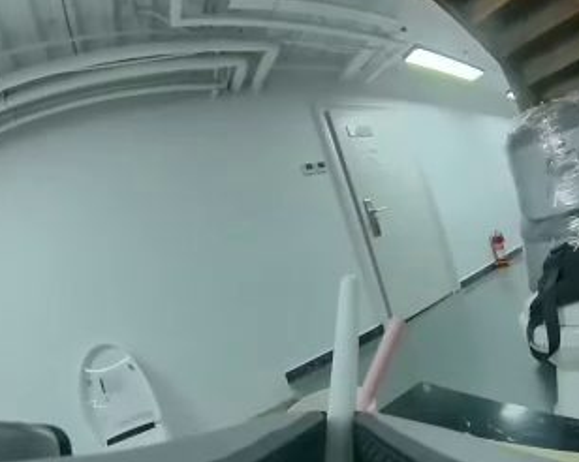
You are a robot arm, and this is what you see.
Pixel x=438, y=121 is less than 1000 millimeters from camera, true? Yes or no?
no
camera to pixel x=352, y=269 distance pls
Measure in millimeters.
2200 millimeters
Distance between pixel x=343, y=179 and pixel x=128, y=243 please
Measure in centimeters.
165.3 centimeters
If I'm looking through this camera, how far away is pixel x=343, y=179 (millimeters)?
2351 millimeters
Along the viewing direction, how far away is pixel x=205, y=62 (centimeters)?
183.5 centimeters
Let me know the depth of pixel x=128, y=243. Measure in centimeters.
174.4 centimeters
